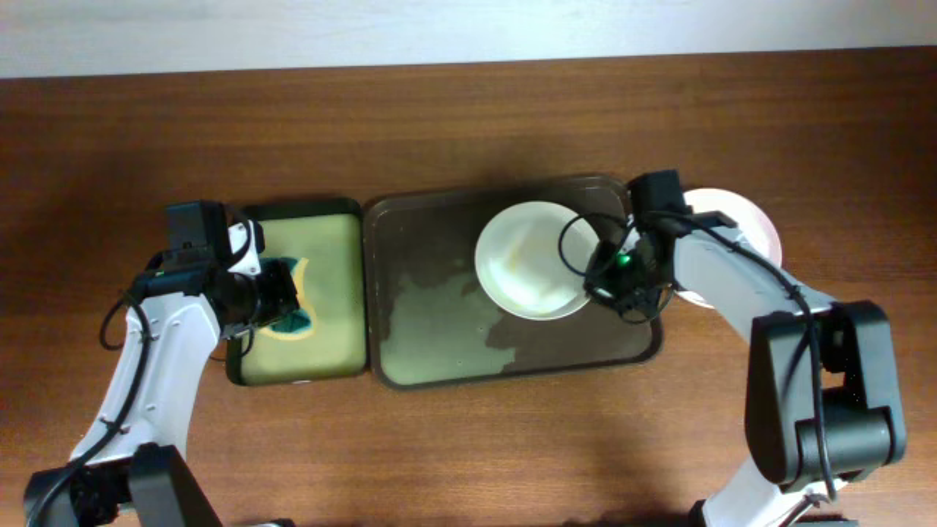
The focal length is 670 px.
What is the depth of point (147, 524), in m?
0.420
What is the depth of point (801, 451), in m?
0.473
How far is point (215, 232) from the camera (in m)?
0.685
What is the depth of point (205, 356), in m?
0.572
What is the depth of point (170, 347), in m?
0.522
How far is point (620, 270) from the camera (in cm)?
82.2
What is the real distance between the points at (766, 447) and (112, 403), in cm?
48.0
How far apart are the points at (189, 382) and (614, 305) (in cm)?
52.6
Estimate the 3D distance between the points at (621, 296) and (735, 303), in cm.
27.2
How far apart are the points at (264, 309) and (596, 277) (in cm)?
40.0
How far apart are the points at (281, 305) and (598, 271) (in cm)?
38.5
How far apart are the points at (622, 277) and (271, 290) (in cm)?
41.8
